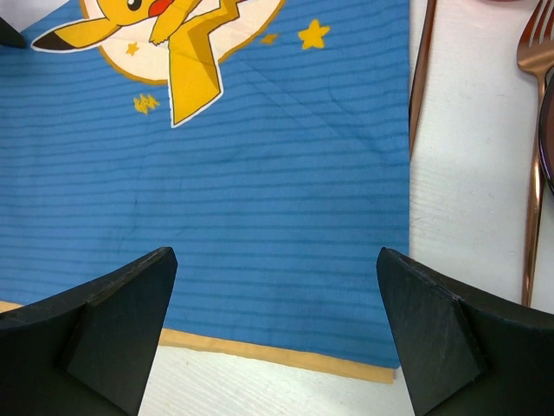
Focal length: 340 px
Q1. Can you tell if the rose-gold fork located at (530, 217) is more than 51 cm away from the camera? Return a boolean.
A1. false

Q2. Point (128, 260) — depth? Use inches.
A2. approx. 12.7 in

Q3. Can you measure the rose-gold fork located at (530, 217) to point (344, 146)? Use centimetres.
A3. approx. 13.4 cm

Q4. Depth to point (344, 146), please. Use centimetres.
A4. approx. 26.7 cm

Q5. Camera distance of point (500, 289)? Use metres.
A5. approx. 0.225 m

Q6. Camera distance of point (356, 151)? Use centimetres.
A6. approx. 26.4 cm

